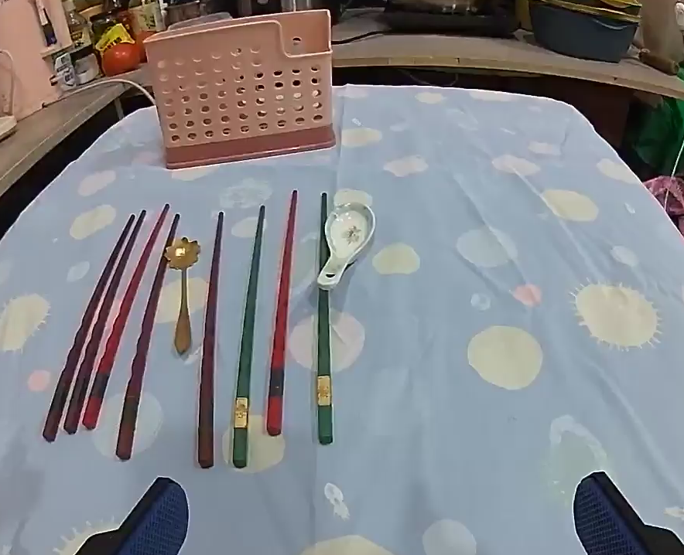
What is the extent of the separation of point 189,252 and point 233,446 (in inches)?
6.89

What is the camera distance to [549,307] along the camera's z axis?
0.291m

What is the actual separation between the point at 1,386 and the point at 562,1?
968 mm

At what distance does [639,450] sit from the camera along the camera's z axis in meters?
0.205

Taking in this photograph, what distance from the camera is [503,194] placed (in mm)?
402

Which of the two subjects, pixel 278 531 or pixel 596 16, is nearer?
pixel 278 531

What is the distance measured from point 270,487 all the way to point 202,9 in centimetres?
124.9

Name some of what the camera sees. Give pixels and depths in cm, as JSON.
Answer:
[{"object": "pink perforated utensil holder", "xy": [244, 92], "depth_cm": 44.9}, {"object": "gold flower-shaped spoon", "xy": [183, 293], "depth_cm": 32.9}, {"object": "white ceramic spoon", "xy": [344, 239], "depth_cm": 35.8}, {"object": "blue patterned tablecloth", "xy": [534, 409], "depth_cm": 23.3}]

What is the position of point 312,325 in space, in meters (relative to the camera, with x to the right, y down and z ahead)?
(-0.018, 0.029, 0.294)

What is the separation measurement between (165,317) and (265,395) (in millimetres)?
104

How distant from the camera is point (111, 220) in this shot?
420mm

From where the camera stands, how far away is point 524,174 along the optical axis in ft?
1.424

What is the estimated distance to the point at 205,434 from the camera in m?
0.234

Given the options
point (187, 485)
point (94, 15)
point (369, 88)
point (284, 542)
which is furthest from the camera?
point (94, 15)

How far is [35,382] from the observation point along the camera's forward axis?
10.75 inches

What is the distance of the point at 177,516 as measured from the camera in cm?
10.1

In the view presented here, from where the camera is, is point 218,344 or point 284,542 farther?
point 218,344

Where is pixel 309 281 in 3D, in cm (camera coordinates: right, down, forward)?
(-2.2, 0.3, 32.5)
